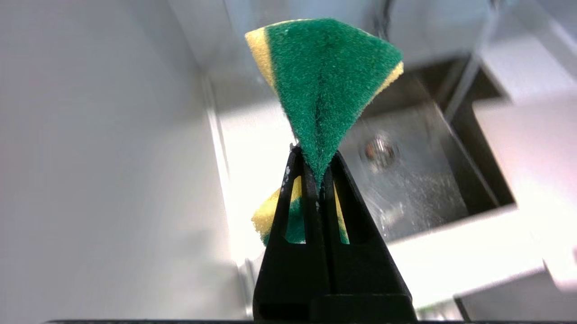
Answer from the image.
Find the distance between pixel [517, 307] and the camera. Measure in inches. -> It's roughly 33.8 inches from the lens.
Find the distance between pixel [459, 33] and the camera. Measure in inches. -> It's roughly 30.0 inches from the lens.
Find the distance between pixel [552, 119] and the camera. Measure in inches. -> It's roughly 25.6 inches from the lens.
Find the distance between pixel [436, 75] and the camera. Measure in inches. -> It's roughly 30.7 inches from the lens.
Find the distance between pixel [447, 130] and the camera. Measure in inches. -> It's roughly 35.7 inches from the lens.
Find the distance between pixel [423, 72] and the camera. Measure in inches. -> It's roughly 29.8 inches from the lens.
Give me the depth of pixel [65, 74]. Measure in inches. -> Estimated at 9.0 inches.
